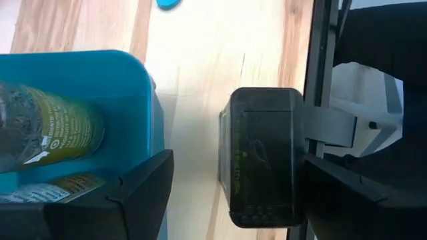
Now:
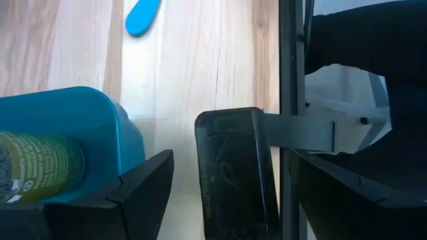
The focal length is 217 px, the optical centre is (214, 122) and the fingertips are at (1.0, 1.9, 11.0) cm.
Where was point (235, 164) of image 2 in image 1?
[267, 143]
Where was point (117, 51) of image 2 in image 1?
[144, 22]
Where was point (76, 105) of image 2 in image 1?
[105, 71]
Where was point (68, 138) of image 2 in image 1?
[90, 104]
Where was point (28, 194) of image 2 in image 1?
[54, 152]
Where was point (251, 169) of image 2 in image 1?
[283, 150]
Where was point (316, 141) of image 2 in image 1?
[336, 135]
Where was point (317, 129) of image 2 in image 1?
[339, 122]
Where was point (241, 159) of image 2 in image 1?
[275, 138]
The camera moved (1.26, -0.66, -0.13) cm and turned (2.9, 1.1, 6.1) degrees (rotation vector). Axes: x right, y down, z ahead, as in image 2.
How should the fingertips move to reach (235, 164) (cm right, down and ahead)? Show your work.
Same point in image 1: (267, 143)
Lens distortion: small
Corrected for the turn = (267, 143) rotated by (-2.9, -1.1, -6.1) degrees = (265, 148)
Disparity in x = 265 - 235 = 30 px
Pixels from centre = 265 - 214 = 51 px
Depth = (focal length * move right - pixels from centre * move ahead) / disparity = (217 * 1.26 - 51 * (-0.13)) / 30 = (273.42 - (-6.63)) / 30 = 280.05 / 30 = 9.3 cm
Right of the camera = (x - centre x) * depth / focal length = (235 - 214) * 9.3 / 217 = 0.9 cm
Down from the camera = (y - centre y) * depth / focal length = (164 - 122) * 9.3 / 217 = 1.8 cm
From the fingertips = (right, down, depth) - fingertips = (0.9, 1.8, 9.3) - (1.0, 1.9, 11.0) = (-0.1, -0.1, -1.7) cm
Is that point where the fingertips would close? yes
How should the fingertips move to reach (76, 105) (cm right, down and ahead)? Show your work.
Same point in image 1: (105, 71)
Lens distortion: small
Corrected for the turn = (105, 71) rotated by (-2.9, -1.1, -6.1) degrees = (97, 94)
Disparity in x = 97 - 76 = 21 px
Pixels from centre = 97 - 214 = -117 px
Depth = (focal length * move right - pixels from centre * move ahead) / disparity = (217 * 1.26 - (-117) * (-0.13)) / 21 = (273.42 - 15.21) / 21 = 258.21 / 21 = 12.3 cm
Right of the camera = (x - centre x) * depth / focal length = (76 - 214) * 12.3 / 217 = -7.8 cm
Down from the camera = (y - centre y) * depth / focal length = (105 - 122) * 12.3 / 217 = -1.0 cm
From the fingertips = (right, down, depth) - fingertips = (-7.8, -1.0, 12.3) - (1.0, 1.9, 11.0) = (-8.8, -2.9, 1.3) cm
Is that point where the fingertips would close? no
